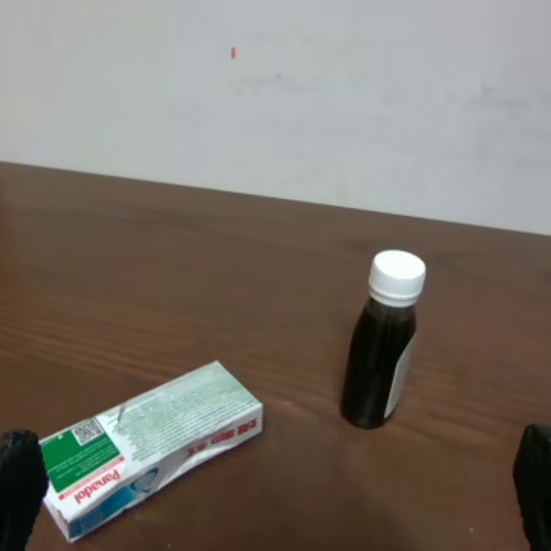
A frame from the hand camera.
the white cap width (real): 2.9 centimetres
sensor-to-white-and-green Panadol box distance: 26.2 centimetres
